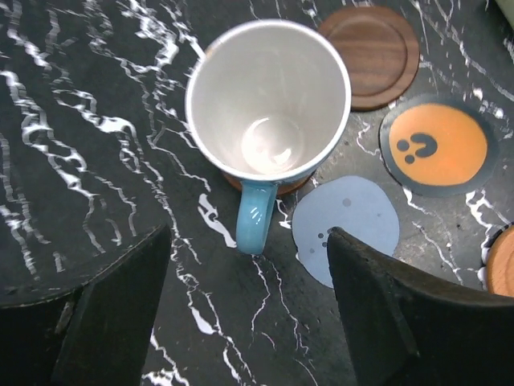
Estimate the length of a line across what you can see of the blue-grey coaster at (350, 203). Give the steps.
True size ≈ 8.2 cm
Edge pixels: (298, 251), (389, 202)
Size in pixels = √((389 - 298)² + (251 - 202)²) = 103 px
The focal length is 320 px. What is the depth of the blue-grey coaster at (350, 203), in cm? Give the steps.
Depth = focal length · true size / size in pixels = 320 · 8.2 / 103 = 25.5 cm
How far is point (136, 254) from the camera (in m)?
0.110
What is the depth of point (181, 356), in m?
0.257
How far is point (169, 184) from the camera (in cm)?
27.0
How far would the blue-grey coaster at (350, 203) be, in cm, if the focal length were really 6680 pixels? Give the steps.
Depth = focal length · true size / size in pixels = 6680 · 8.2 / 103 = 531.8 cm
